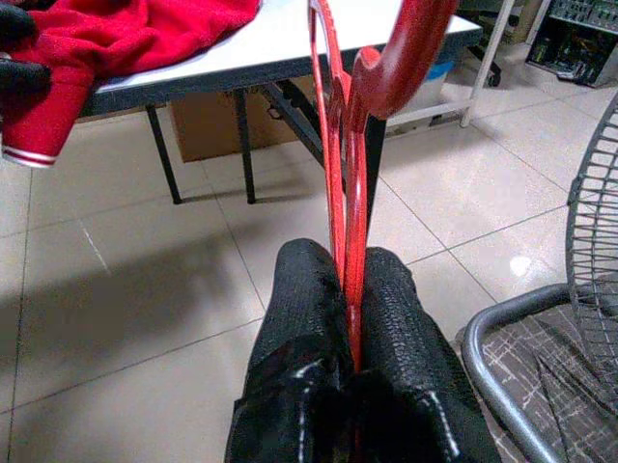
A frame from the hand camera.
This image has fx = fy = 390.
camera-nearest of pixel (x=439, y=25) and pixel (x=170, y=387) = pixel (x=439, y=25)
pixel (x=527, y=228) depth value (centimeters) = 116.2
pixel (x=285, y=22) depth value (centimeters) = 36.1
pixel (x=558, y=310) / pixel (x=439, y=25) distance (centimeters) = 52.4
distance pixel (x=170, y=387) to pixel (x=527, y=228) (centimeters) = 107.1
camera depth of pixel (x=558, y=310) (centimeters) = 46.4
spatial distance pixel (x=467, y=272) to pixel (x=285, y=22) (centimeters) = 88.7
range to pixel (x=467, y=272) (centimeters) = 104.9
